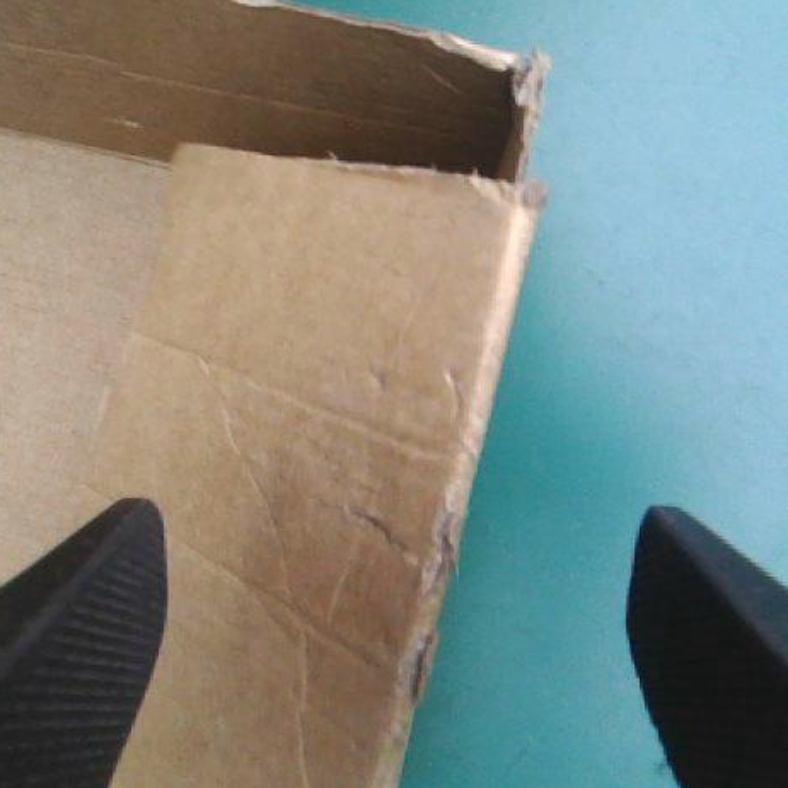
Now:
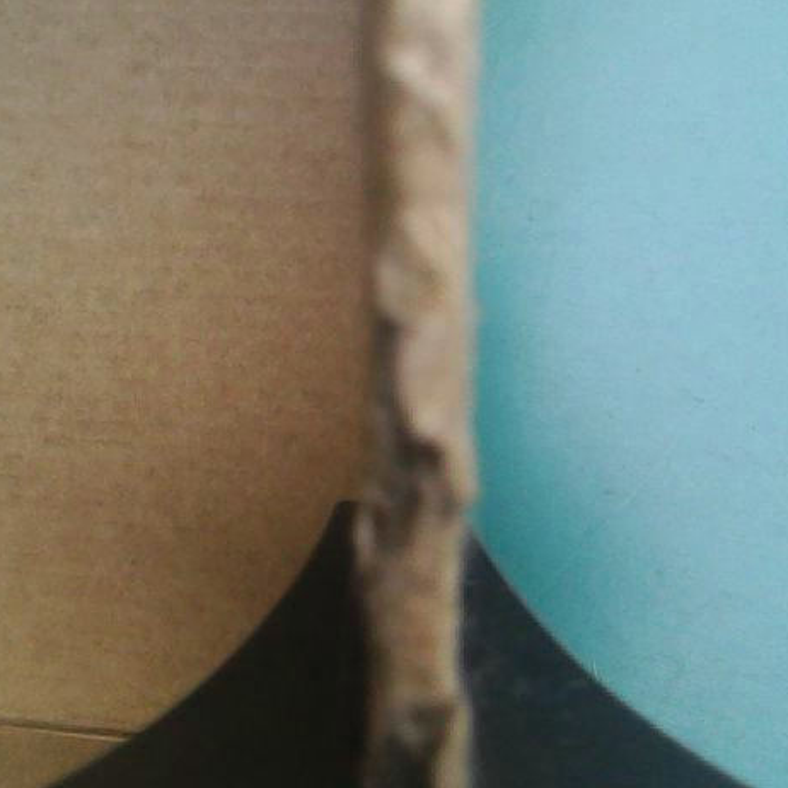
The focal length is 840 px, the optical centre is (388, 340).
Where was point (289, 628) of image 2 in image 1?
on the gripper
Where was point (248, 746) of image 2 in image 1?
on the gripper
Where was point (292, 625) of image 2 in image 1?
on the gripper
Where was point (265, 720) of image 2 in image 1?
on the gripper
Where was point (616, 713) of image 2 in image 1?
on the gripper
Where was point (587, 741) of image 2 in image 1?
on the gripper
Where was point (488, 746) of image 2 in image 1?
on the gripper
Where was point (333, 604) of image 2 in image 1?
on the gripper
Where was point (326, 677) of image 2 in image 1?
on the gripper
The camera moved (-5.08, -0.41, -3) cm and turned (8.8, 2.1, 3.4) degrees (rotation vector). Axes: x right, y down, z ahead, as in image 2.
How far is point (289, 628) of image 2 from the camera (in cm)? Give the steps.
Same point in image 1: it moves with the camera, so can't triangulate
Depth by eye ≈ 8.4 cm
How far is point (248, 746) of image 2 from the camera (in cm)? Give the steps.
Same point in image 1: it moves with the camera, so can't triangulate
Depth by eye ≈ 6.4 cm
